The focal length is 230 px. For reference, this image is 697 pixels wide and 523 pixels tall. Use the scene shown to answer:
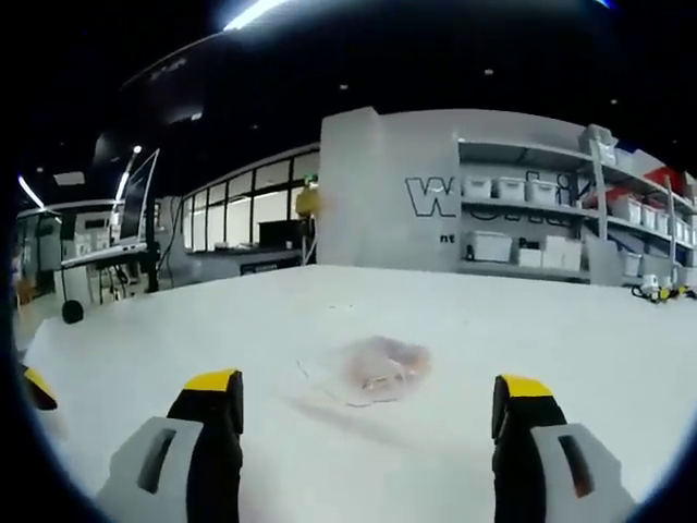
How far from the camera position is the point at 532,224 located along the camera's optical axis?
6.831 feet

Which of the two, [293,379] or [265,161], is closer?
[293,379]

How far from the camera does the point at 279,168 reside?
150.29 inches

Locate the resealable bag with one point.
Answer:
(368, 368)

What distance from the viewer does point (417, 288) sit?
23.89 inches

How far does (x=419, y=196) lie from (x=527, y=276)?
148.8 centimetres

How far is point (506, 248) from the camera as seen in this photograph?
75.00 inches

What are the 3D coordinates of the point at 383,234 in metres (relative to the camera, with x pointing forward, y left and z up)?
(2.725, -0.251, 0.445)

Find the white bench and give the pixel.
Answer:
(566, 327)

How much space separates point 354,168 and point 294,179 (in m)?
1.595

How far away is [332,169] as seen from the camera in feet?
8.904

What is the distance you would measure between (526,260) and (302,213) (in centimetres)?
246.0

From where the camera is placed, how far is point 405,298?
1.657ft

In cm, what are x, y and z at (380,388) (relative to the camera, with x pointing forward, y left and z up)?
(18.6, -1.6, -10.3)

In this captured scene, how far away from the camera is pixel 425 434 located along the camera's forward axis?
0.413ft

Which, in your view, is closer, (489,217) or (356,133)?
(489,217)

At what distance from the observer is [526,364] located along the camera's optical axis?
19.4 centimetres

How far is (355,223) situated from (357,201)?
0.284 m

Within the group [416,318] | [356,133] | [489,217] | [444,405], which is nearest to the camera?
[444,405]
